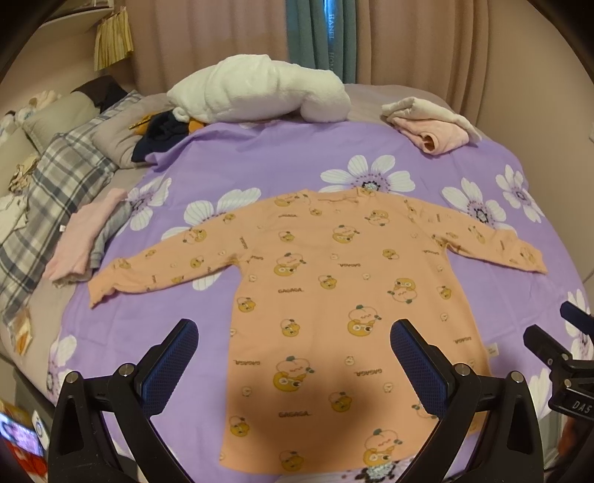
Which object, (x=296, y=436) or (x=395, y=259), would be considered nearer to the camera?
(x=296, y=436)

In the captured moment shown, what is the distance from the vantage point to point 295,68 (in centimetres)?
43.5

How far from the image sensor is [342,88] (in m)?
0.453

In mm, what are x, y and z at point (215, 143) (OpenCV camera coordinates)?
(-221, -303, 546)

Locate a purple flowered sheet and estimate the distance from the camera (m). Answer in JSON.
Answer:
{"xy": [259, 155], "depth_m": 0.548}

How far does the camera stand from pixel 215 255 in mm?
361

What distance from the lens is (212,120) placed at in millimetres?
531

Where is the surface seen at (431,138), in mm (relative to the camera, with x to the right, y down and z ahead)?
(358, -309, 471)

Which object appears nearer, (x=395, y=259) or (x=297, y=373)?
(x=297, y=373)

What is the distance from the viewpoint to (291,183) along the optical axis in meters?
0.487

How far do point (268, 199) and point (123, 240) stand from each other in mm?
343

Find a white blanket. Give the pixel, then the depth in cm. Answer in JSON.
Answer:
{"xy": [256, 89], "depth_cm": 43.8}

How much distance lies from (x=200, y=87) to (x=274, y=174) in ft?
1.229

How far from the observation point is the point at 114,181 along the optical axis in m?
0.606

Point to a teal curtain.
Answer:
[315, 33]

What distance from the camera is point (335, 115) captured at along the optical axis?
0.519 meters

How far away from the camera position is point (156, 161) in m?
0.560

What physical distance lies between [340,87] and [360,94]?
51.9 centimetres

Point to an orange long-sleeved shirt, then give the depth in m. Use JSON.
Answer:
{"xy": [315, 297], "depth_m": 0.303}

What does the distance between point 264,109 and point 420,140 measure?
0.427 meters

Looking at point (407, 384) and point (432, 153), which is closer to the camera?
point (407, 384)
